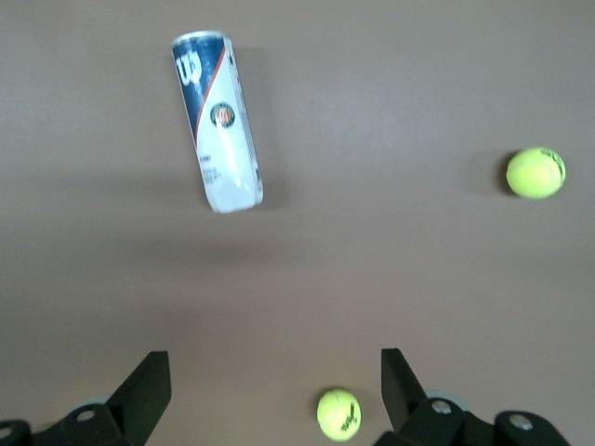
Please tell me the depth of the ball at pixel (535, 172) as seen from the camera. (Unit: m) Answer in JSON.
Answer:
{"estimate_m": 0.462}
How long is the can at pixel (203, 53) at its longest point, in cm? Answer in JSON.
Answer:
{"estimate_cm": 21.0}
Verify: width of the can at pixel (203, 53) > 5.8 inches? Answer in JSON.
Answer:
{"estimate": false}
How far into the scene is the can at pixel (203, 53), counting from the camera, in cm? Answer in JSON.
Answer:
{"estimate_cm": 40.7}
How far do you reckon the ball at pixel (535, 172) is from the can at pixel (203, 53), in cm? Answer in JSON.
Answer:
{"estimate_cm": 43.8}
